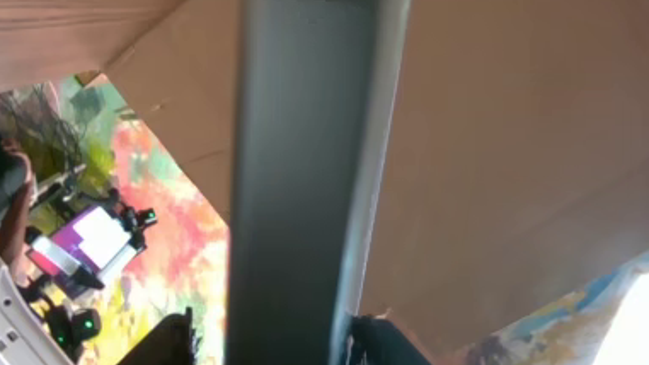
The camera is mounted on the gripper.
Query: Depth comparison between the spot at [89, 103] and the spot at [68, 289]: which is farther?
Result: the spot at [89, 103]
Query: The spot at [33, 364] — depth (m)?
Result: It's about 0.43 metres away.
Query: Depth comparison between the spot at [89, 316] and the spot at [143, 183]: which is farther?
Result: The spot at [143, 183], I'd say.
Query: Does the spot at [496, 132] fall at a range of less than 2 metres from the camera? Write 1 for yes and 0 for no.
Result: 1
Query: The spot at [353, 36] — depth (m)?
Result: Roughly 0.05 metres from the viewpoint.
